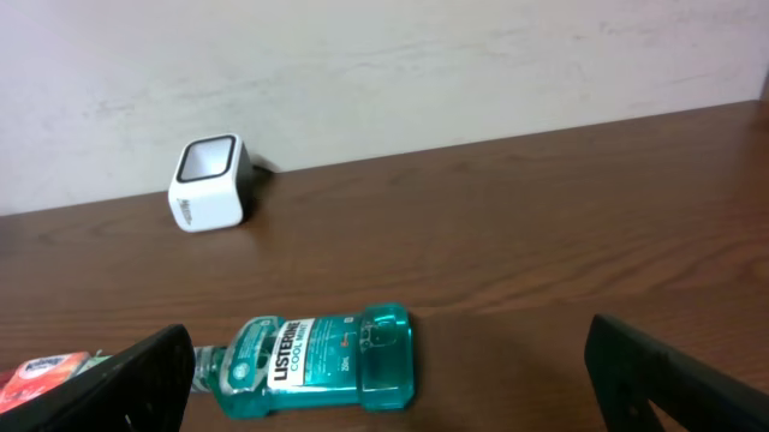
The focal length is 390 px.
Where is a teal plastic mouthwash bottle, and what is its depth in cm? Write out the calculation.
Location: (327, 360)
Edge pixels: (300, 319), (305, 407)
Apparent size = sqrt((305 - 300)**2 + (407 - 319)**2) = 88 px
True size ~ 5.9 cm
Distance = focal length * true size / apparent size = 390 * 5.9 / 88 = 26.1 cm
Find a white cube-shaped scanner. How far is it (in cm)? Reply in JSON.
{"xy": [212, 184], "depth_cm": 47.0}
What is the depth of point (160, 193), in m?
0.626
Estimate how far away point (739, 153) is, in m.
0.450
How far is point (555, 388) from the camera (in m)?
0.249
